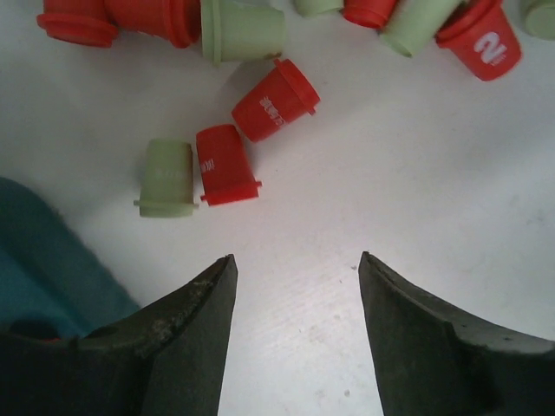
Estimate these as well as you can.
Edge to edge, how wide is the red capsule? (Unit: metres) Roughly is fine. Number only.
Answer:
0.03
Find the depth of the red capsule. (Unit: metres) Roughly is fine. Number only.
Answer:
0.18
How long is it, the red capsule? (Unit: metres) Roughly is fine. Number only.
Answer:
0.04
